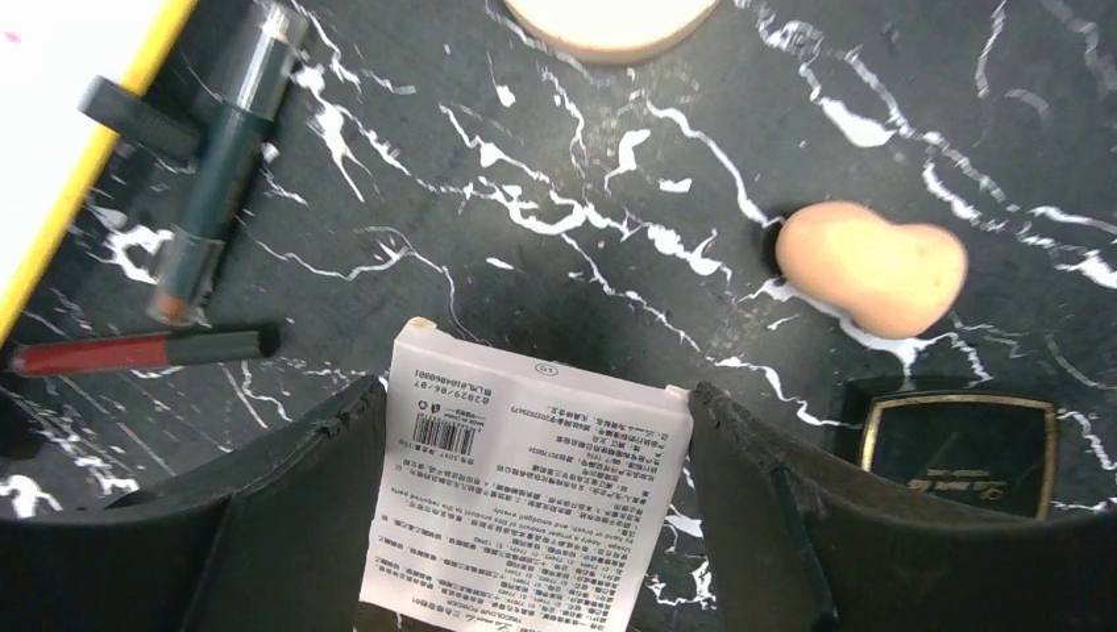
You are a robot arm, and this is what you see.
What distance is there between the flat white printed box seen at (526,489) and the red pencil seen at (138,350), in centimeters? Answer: ~17.1 cm.
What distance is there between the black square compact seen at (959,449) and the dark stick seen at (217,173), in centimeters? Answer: ~27.5 cm.
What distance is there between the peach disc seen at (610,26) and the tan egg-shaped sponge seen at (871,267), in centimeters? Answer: ~11.1 cm.
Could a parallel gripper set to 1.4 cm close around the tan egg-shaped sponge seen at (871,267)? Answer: No.
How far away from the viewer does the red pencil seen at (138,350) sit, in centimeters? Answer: ~21.6 cm.
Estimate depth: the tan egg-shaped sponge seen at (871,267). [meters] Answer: ~0.172 m.
